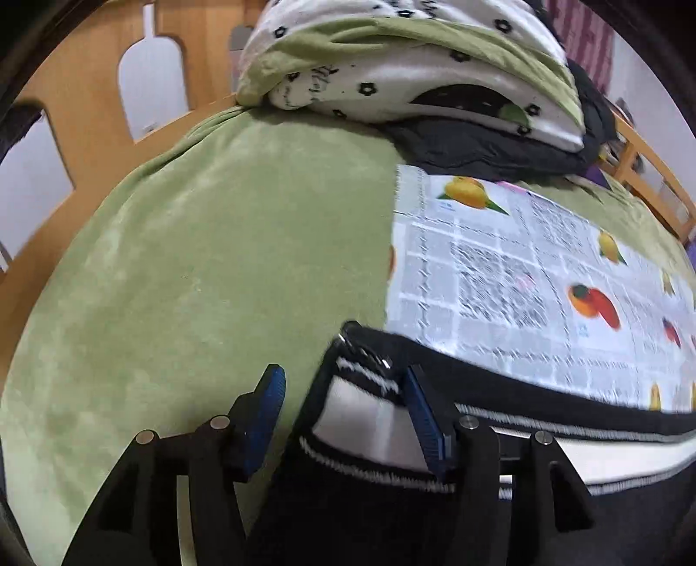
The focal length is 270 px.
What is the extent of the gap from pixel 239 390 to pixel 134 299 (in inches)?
4.59

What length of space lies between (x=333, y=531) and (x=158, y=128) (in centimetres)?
49.9

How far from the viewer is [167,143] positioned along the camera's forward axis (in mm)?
293

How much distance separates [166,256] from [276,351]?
0.134m

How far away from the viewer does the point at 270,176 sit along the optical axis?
259 mm

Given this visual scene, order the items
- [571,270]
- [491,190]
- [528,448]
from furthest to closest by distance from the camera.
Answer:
[491,190] → [571,270] → [528,448]

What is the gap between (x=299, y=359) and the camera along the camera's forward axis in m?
0.144

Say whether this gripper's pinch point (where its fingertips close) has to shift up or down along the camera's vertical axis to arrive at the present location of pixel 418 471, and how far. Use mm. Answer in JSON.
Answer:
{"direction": "down", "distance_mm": 43}

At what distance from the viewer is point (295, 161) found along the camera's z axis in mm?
280

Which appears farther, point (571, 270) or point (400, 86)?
point (400, 86)

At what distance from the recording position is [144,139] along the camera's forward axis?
24.9 cm

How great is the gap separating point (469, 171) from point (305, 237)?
231mm

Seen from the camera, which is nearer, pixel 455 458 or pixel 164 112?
pixel 455 458

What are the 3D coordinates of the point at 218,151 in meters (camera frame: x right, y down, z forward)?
(-0.177, -0.213, 0.303)

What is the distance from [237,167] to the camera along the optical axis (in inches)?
10.74

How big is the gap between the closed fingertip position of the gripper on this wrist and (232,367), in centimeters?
6.3

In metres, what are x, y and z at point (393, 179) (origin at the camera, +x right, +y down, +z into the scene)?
(0.053, -0.132, 0.263)

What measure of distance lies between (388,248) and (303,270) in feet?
0.216

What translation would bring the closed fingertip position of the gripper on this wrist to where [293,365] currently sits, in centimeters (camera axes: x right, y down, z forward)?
(-2.7, 0.0, 1.2)

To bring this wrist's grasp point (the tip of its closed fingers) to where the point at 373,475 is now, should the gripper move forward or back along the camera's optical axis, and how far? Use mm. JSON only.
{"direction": "back", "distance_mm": 30}

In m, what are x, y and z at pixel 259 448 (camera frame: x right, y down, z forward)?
(-0.028, 0.048, 0.076)

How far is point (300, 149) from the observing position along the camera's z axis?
301mm

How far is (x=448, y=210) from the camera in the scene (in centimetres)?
23.1

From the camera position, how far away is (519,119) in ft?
0.841

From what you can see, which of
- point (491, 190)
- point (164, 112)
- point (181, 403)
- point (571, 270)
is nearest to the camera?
point (181, 403)

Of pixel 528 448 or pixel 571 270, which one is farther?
pixel 571 270

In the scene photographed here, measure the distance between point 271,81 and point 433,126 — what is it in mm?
273
